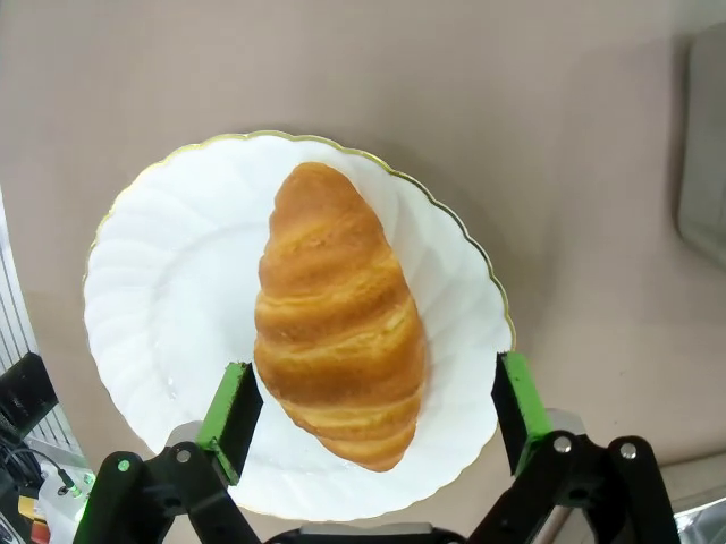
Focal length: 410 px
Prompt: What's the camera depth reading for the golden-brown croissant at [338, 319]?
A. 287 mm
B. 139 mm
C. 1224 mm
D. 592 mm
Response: B

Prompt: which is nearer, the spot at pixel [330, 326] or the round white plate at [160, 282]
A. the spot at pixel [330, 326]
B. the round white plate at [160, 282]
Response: A

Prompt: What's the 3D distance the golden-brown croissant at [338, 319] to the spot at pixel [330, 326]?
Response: 4 mm

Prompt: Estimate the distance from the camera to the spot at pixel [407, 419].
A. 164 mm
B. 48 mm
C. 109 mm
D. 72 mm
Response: A

